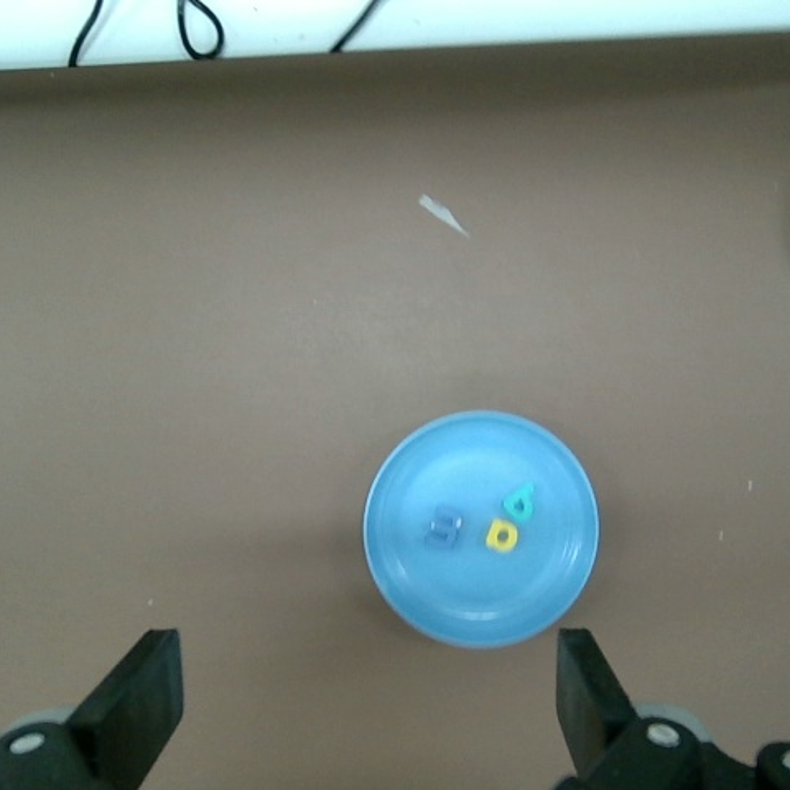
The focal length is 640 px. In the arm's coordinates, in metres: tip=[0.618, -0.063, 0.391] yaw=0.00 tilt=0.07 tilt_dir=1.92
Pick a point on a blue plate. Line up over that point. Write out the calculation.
Blue plate: pixel (481, 530)
Going straight down, the gripper lands at: (411, 465)
Error right in the picture ≈ 0.059 m
Error up in the picture ≈ -0.058 m
Picture right, in the arm's axes = (cos(yaw), sin(yaw)) = (cos(0.00), sin(0.00)) = (1.000, 0.000)
Picture up, in the arm's axes = (-sin(yaw), cos(yaw)) = (0.000, 1.000)
Move = error right * picture right + error up * picture up = 0.059 * (1.000, 0.000) + (-0.058) * (0.000, 1.000) = (0.059, -0.058) m
New position = tip + move = (0.618, -0.063) + (0.059, -0.058) = (0.677, -0.121) m
Length of the move = sqrt(0.059^2 + (-0.058)^2) = 0.083 m
Lined up already (within 0.02 m)? 0.083 >= 0.02, so no
